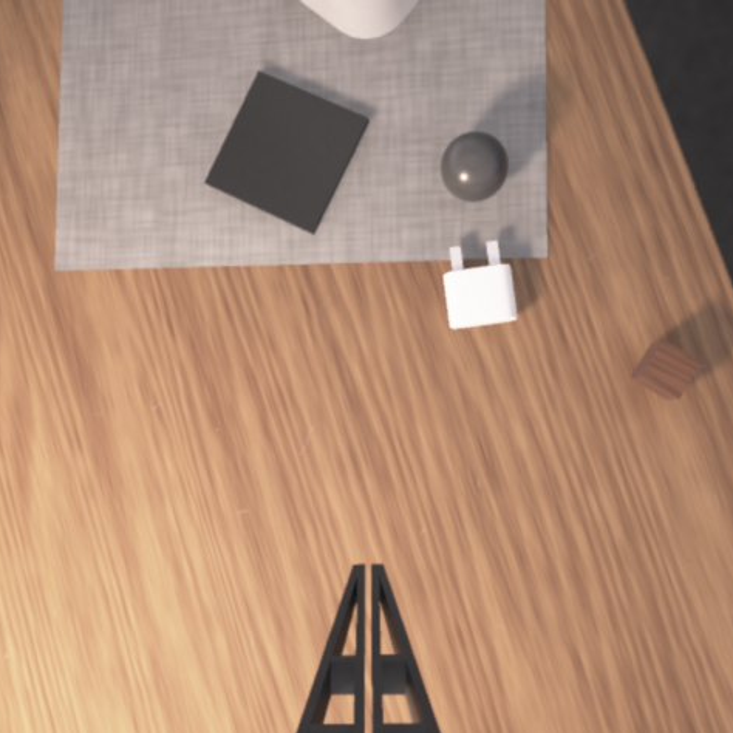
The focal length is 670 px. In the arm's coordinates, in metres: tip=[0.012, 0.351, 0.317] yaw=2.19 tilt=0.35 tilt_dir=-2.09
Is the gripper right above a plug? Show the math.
Plug: at (480, 291)
Where the gripper would land: (437, 460)
Error right in the picture ≈ 0.027 m
Error up in the picture ≈ 0.100 m
Picture right, in the arm's axes = (cos(yaw), sin(yaw)) = (cos(2.19), sin(2.19)) = (-0.580, 0.814)
Picture up, in the arm's axes = (-sin(yaw), cos(yaw)) = (-0.814, -0.580)
Move = error right * picture right + error up * picture up = 0.027 * (-0.580, 0.814) + 0.100 * (-0.814, -0.580) = (-0.097, -0.036) m
New position = tip + move = (0.012, 0.351) + (-0.097, -0.036) = (-0.085, 0.315) m
Distance to move = sqrt((-0.097)^2 + (-0.036)^2) = 0.103 m
Lined up (within 0.02 m)? 0.103 >= 0.02, so no
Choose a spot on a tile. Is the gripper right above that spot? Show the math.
Tile: at (286, 152)
Where the gripper would land: (437, 460)
Error right in the picture ≈ -0.093 m
Error up in the picture ≈ 0.193 m
Picture right, in the arm's axes = (cos(yaw), sin(yaw)) = (cos(2.19), sin(2.19)) = (-0.580, 0.814)
Picture up, in the arm's axes = (-sin(yaw), cos(yaw)) = (-0.814, -0.580)
Move = error right * picture right + error up * picture up = -0.093 * (-0.580, 0.814) + 0.193 * (-0.814, -0.580) = (-0.103, -0.188) m
New position = tip + move = (0.012, 0.351) + (-0.103, -0.188) = (-0.091, 0.163) m
Distance to move = sqrt((-0.103)^2 + (-0.188)^2) = 0.214 m
Lined up (within 0.02 m)? 0.214 >= 0.02, so no
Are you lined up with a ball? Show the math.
Ball: at (473, 166)
Where the gripper would land: (437, 460)
Error right in the picture ≈ 0.024 m
Error up in the picture ≈ 0.166 m
Picture right, in the arm's axes = (cos(yaw), sin(yaw)) = (cos(2.19), sin(2.19)) = (-0.580, 0.814)
Picture up, in the arm's axes = (-sin(yaw), cos(yaw)) = (-0.814, -0.580)
Move = error right * picture right + error up * picture up = 0.024 * (-0.580, 0.814) + 0.166 * (-0.814, -0.580) = (-0.149, -0.077) m
New position = tip + move = (0.012, 0.351) + (-0.149, -0.077) = (-0.137, 0.274) m
Distance to move = sqrt((-0.149)^2 + (-0.077)^2) = 0.168 m
Lined up (within 0.02 m)? 0.168 >= 0.02, so no
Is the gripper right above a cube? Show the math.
Cube: at (665, 370)
Where the gripper would land: (437, 460)
Error right in the picture ≈ 0.127 m
Error up in the picture ≈ 0.053 m
Picture right, in the arm's axes = (cos(yaw), sin(yaw)) = (cos(2.19), sin(2.19)) = (-0.580, 0.814)
Picture up, in the arm's axes = (-sin(yaw), cos(yaw)) = (-0.814, -0.580)
Move = error right * picture right + error up * picture up = 0.127 * (-0.580, 0.814) + 0.053 * (-0.814, -0.580) = (-0.117, 0.073) m
New position = tip + move = (0.012, 0.351) + (-0.117, 0.073) = (-0.105, 0.424) m
Distance to move = sqrt((-0.117)^2 + 0.073^2) = 0.138 m
Lined up (within 0.02 m)? 0.138 >= 0.02, so no
